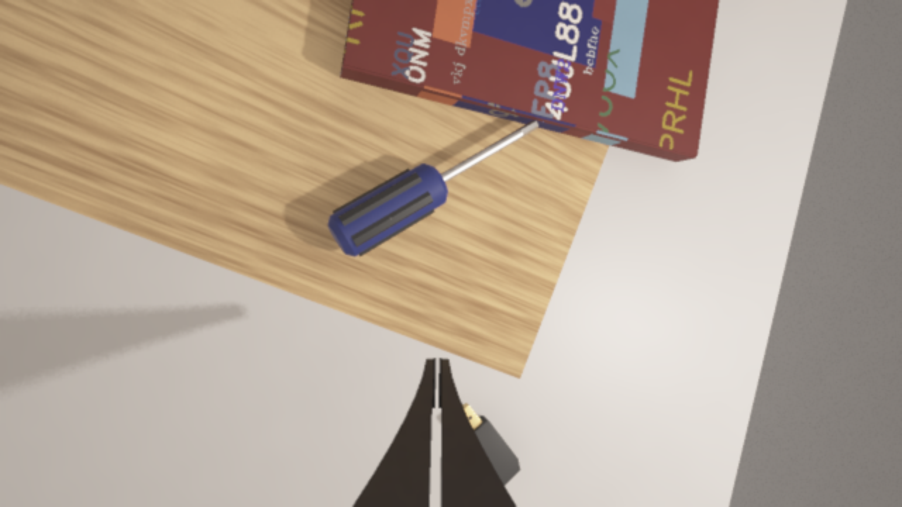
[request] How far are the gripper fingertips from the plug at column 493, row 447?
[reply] 93 millimeters away.
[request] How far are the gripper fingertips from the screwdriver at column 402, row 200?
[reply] 75 millimeters away.
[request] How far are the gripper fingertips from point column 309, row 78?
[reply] 140 millimeters away.
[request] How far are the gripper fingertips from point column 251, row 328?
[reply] 93 millimeters away.
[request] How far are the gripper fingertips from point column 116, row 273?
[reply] 138 millimeters away.
